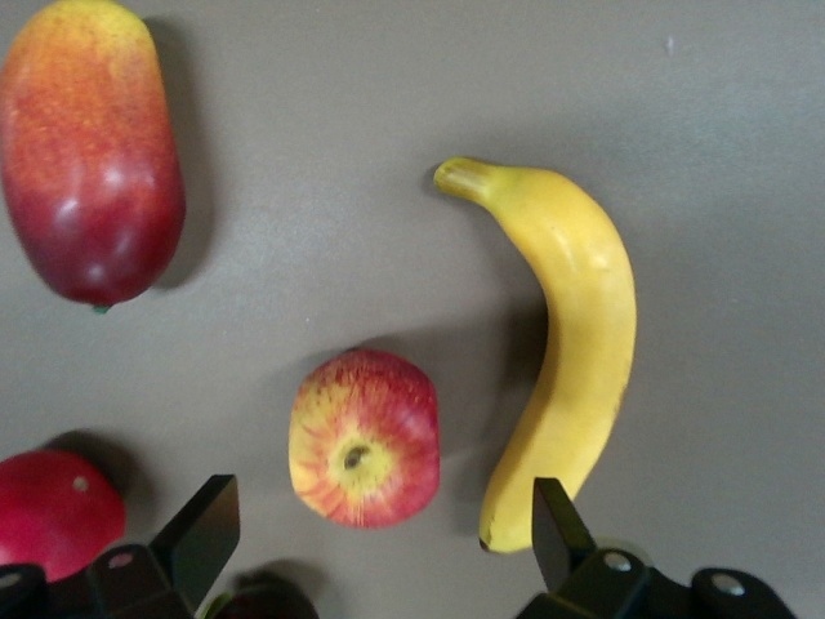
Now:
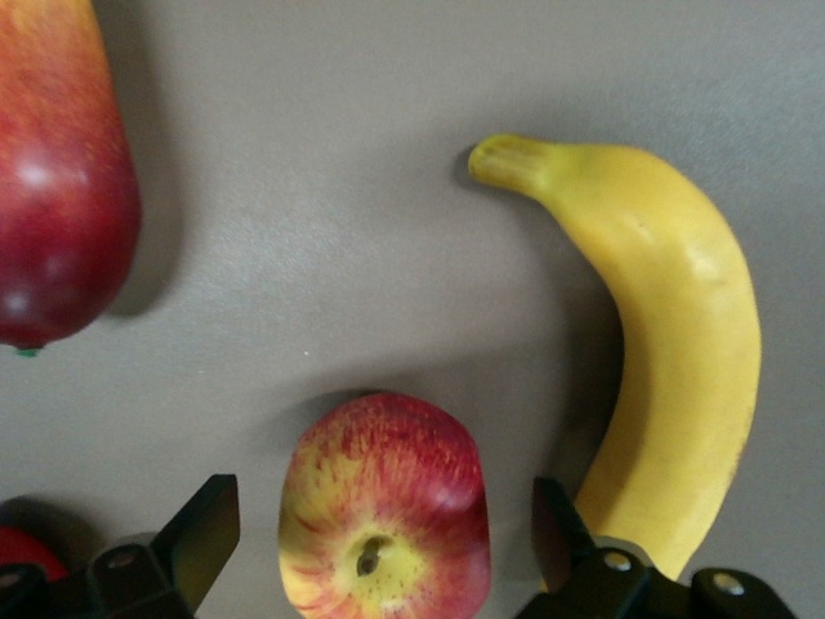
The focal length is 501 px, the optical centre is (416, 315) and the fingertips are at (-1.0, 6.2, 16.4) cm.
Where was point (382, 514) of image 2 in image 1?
[363, 425]
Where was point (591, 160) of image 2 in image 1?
[520, 179]
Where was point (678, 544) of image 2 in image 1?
[579, 462]
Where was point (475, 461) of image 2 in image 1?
[431, 394]
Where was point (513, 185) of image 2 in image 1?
[466, 195]
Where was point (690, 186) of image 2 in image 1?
[589, 200]
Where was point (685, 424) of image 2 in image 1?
[582, 372]
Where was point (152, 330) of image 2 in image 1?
[187, 299]
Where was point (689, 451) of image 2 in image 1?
[585, 392]
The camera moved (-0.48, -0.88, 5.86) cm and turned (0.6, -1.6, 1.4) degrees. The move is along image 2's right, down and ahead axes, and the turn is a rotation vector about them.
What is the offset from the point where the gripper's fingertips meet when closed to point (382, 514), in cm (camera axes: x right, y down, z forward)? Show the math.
Same point in image 1: (363, 425)
Lens distortion: small
Corrected for the turn = (363, 425) rotated by (-0.6, 1.6, -1.4) degrees = (380, 431)
Disparity in y = 431 - 514 = -83 px
Pixels from centre = 431 - 315 = 116 px
Depth = (focal length * move down - pixels from centre * move ahead) / disparity = (501 * (-0.88) - 116 * 5.86) / (-83) = (-440.88 - 679.76) / (-83) = -1120.64 / (-83) = 13.5 cm
Right of the camera = (x - centre x) * depth / focal length = (382 - 416) * 13.5 / 501 = -0.9 cm
Down from the camera = (y - centre y) * depth / focal length = (514 - 315) * 13.5 / 501 = 5.4 cm
From the fingertips = (right, down, depth) - fingertips = (-0.9, 5.4, 13.5) - (-1.0, 6.2, 16.4) = (0.1, -0.8, -2.9) cm
If I closed now, would that point be between the fingertips? maybe
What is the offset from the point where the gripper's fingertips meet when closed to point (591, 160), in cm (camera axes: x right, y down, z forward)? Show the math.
Same point in image 1: (520, 179)
Lens distortion: small
Corrected for the turn = (520, 179) rotated by (-0.6, 1.6, -1.4) degrees = (531, 181)
Disparity in x = 531 - 591 = -60 px
Pixels from centre = 531 - 416 = 115 px
Depth = (focal length * move right - pixels from centre * move ahead) / disparity = (501 * (-0.48) - 115 * 5.86) / (-60) = (-240.48 - 673.9) / (-60) = -914.38 / (-60) = 15.2 cm
Right of the camera = (x - centre x) * depth / focal length = (591 - 416) * 15.2 / 501 = 5.3 cm
Down from the camera = (y - centre y) * depth / focal length = (160 - 315) * 15.2 / 501 = -4.7 cm
From the fingertips = (right, down, depth) - fingertips = (5.3, -4.7, 15.2) - (-1.0, 6.2, 16.4) = (6.3, -10.9, -1.2) cm
If I closed now, would that point be between the fingertips? no
